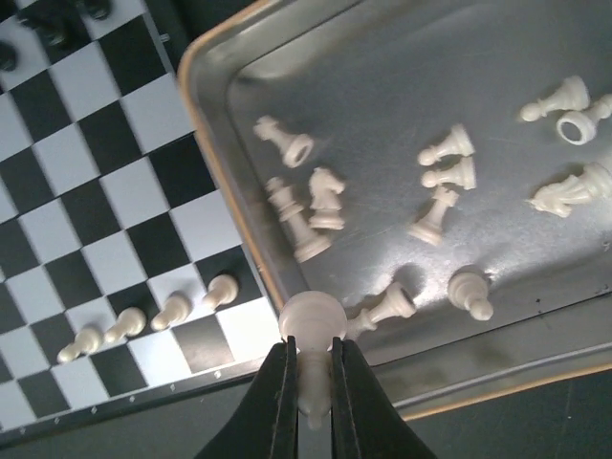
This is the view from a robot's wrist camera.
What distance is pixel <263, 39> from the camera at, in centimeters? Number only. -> 17.1
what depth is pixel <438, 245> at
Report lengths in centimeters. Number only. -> 19.6
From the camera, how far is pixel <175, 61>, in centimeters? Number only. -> 18.9
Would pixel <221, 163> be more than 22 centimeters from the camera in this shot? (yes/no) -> no
